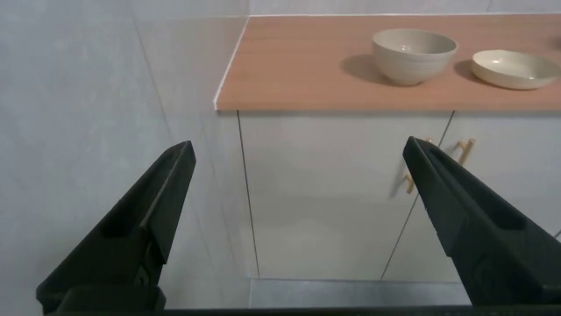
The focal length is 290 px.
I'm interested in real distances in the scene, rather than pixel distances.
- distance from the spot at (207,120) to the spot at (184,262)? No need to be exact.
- 20 cm
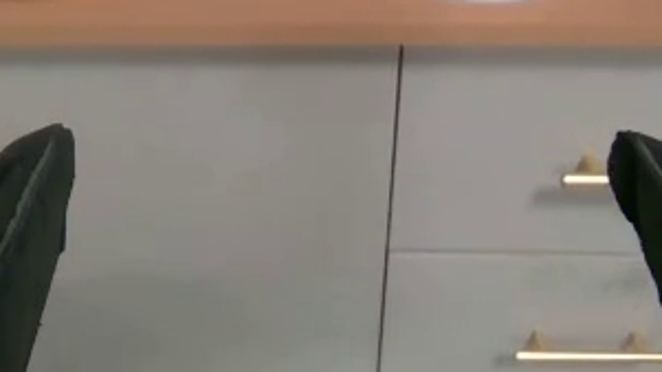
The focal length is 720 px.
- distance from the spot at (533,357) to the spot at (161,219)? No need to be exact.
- 42 cm
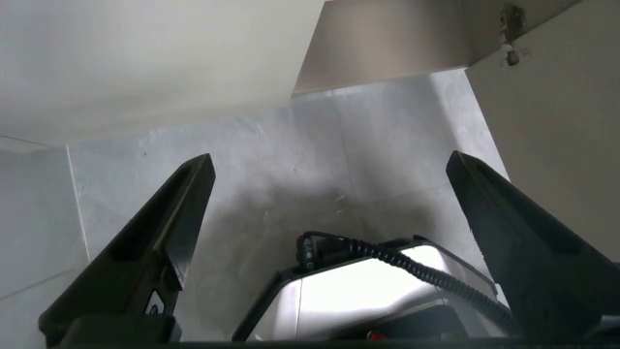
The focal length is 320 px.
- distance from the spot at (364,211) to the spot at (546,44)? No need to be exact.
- 44 cm
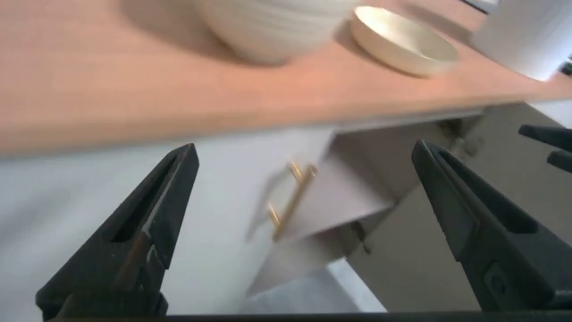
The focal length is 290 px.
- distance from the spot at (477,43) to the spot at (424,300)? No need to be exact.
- 60 cm
